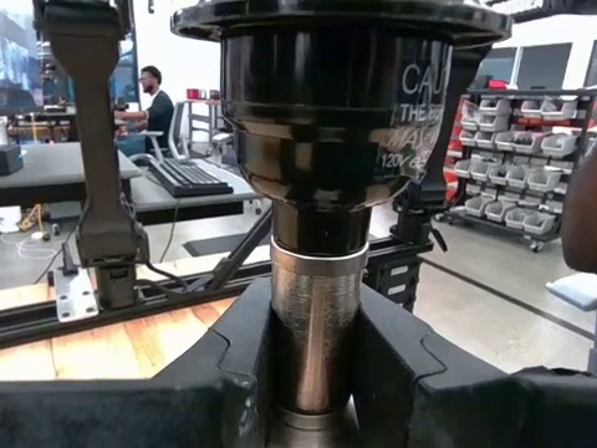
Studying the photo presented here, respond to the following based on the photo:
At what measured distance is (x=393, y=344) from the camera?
0.069 m

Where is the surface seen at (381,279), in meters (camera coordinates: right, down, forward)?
(0.126, 0.085, 0.628)

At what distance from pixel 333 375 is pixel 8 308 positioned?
47.2 cm

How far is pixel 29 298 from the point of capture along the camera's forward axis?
45.3 cm

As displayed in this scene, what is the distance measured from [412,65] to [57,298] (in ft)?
1.618

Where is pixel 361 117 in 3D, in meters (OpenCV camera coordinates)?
(0.010, -0.017, 0.064)

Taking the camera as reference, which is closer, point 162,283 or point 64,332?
point 64,332

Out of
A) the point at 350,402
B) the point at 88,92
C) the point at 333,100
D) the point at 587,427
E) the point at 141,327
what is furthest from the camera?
the point at 141,327

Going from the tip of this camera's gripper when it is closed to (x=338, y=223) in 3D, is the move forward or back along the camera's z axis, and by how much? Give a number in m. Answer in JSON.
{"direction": "back", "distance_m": 0.034}

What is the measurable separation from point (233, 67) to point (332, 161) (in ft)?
0.077

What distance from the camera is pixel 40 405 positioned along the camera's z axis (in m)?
0.034

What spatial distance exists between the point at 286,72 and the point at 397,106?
0.018 m

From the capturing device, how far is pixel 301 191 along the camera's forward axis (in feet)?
0.228

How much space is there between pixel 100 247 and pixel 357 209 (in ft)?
1.265

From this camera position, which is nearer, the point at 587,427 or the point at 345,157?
the point at 587,427

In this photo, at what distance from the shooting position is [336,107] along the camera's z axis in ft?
0.207

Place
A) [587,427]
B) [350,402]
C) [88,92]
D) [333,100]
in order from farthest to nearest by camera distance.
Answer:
[88,92] → [350,402] → [333,100] → [587,427]

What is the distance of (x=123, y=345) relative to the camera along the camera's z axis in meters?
0.400

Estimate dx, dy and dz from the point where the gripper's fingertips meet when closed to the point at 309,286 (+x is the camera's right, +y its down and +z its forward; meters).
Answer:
(-0.002, -0.008, -0.033)

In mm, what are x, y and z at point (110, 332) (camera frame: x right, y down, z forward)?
(-201, 116, 415)

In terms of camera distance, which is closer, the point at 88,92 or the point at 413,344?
the point at 413,344

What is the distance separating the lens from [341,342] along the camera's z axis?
0.082 metres

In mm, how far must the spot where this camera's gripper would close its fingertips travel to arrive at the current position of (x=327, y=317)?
31

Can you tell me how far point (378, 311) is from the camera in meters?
0.083

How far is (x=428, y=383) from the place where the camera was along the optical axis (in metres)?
0.058

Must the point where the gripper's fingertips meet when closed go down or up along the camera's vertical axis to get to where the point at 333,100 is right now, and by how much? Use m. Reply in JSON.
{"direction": "up", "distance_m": 0.039}

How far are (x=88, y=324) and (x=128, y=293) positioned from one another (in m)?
0.051
